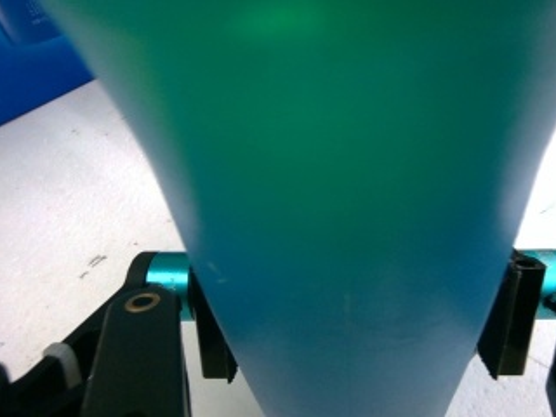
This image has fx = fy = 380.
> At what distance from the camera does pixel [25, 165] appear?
About 0.287 m.
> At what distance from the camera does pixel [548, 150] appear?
About 0.218 m.
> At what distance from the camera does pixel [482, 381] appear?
About 0.139 m.
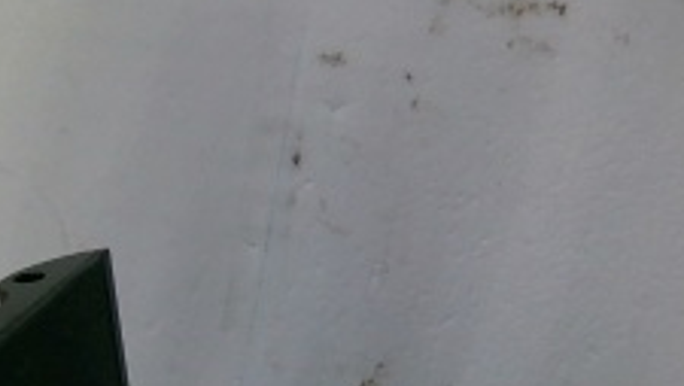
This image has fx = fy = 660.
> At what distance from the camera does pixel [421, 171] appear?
About 0.202 m.
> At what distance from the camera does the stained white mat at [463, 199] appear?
About 0.202 m.
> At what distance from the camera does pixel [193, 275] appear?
About 0.207 m.
